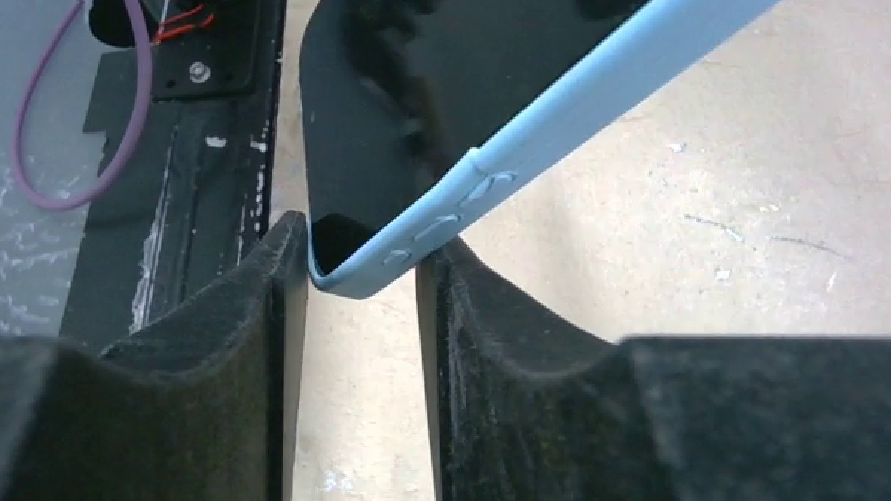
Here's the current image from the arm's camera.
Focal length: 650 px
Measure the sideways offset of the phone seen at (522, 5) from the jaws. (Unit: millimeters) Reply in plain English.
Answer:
The left-right offset of the phone seen at (522, 5) with respect to the end effector is 22 millimeters to the right.
